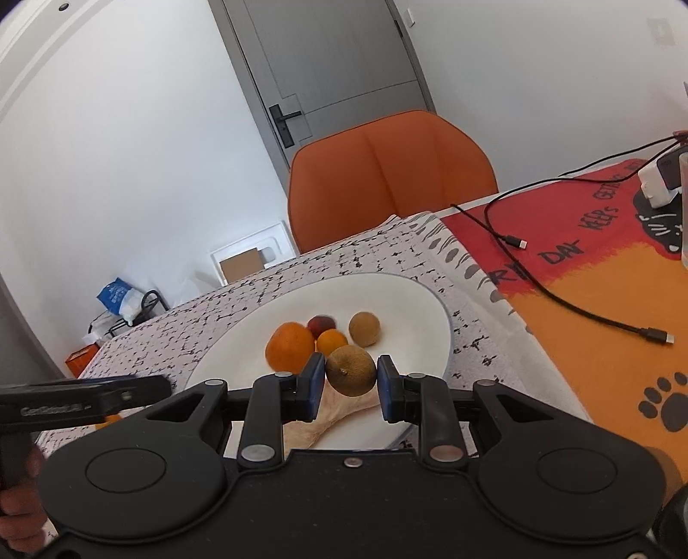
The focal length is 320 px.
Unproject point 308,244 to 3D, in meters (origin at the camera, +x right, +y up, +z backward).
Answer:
(-0.092, 0.081, -0.655)

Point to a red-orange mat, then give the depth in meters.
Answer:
(602, 301), 0.199 meters

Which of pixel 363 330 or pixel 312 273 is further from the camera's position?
pixel 312 273

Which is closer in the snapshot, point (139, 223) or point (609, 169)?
point (609, 169)

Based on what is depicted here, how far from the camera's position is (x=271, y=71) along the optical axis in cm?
131.2

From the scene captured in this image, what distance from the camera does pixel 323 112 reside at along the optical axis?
56.61 inches

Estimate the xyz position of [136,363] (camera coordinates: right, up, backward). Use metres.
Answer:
(-0.313, -0.116, -0.376)

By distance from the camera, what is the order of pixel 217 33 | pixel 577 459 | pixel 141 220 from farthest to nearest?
pixel 141 220
pixel 217 33
pixel 577 459

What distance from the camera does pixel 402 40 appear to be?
1290 millimetres

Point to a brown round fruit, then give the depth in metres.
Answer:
[364,329], 0.241 metres

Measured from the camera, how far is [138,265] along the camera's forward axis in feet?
5.523

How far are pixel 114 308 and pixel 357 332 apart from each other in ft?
6.397

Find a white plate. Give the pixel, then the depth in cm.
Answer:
(413, 301), 23.4 cm

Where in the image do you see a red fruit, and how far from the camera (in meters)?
[320,323], 0.253 meters

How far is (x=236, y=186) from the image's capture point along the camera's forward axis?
156.6cm

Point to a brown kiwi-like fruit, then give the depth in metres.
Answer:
(350, 370), 0.123 metres

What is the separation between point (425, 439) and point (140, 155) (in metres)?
1.963

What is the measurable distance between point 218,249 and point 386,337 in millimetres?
1668

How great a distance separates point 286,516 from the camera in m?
0.040

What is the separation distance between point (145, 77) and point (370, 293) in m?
1.878

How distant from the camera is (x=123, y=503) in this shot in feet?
0.109

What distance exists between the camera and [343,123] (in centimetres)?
147.2
